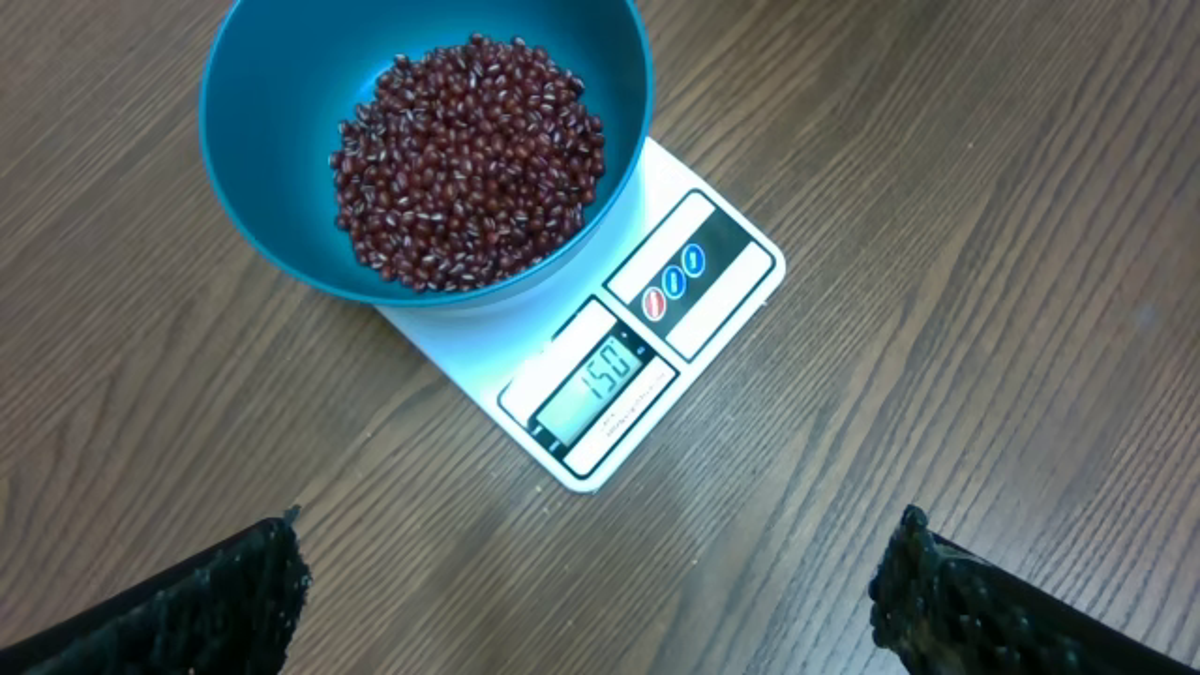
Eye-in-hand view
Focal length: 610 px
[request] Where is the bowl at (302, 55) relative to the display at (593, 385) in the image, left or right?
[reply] left
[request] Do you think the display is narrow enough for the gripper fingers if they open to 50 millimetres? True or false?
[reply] true
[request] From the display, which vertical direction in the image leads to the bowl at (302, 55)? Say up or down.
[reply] up
